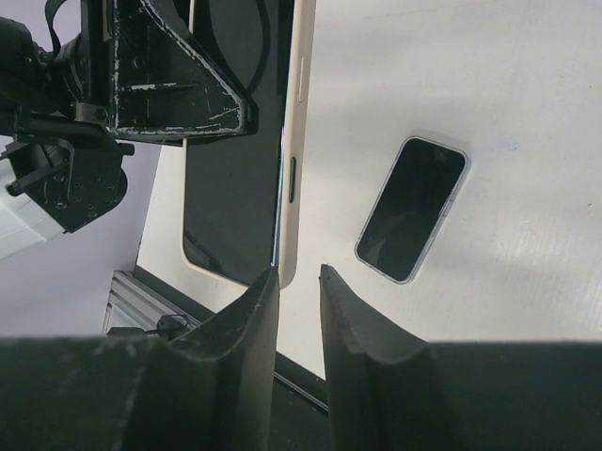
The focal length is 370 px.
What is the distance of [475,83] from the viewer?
0.366 m

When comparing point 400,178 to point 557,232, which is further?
point 400,178

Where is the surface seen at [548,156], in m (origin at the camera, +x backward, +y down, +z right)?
(-0.323, -0.066, 0.220)

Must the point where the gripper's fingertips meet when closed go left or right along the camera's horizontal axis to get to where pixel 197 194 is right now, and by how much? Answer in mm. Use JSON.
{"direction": "left", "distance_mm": 53}

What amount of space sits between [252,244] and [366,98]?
13.28 inches

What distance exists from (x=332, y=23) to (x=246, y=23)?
0.375 m

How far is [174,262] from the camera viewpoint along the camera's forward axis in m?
0.655

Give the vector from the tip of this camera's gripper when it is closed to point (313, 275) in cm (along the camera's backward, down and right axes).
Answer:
(-31.7, 4.0, 1.6)

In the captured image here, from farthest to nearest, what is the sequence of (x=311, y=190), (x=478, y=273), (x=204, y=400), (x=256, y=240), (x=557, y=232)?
(x=311, y=190)
(x=478, y=273)
(x=557, y=232)
(x=256, y=240)
(x=204, y=400)

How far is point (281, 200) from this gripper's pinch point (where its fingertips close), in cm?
3.1

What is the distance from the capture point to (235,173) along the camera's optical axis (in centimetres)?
17.0

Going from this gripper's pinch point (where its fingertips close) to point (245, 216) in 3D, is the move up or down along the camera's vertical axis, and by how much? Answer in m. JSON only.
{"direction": "up", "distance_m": 0.024}

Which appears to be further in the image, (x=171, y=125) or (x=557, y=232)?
(x=557, y=232)

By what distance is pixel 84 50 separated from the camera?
0.648 ft

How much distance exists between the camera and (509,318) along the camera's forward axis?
13.06 inches

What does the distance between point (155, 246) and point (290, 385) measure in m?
0.385

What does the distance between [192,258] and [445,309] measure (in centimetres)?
27.4

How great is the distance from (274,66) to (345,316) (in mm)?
110

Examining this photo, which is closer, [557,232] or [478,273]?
[557,232]

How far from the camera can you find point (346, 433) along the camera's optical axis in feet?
0.255

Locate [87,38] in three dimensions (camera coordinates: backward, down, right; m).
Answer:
(-0.192, -0.102, -0.113)

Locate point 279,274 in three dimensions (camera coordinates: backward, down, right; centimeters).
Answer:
(-15.7, 1.9, -0.9)

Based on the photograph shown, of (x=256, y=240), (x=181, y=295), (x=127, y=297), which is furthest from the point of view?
(x=127, y=297)

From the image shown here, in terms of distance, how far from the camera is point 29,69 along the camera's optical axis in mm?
223

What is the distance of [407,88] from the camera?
410mm

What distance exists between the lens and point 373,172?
0.426 metres

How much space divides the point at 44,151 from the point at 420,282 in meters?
0.352
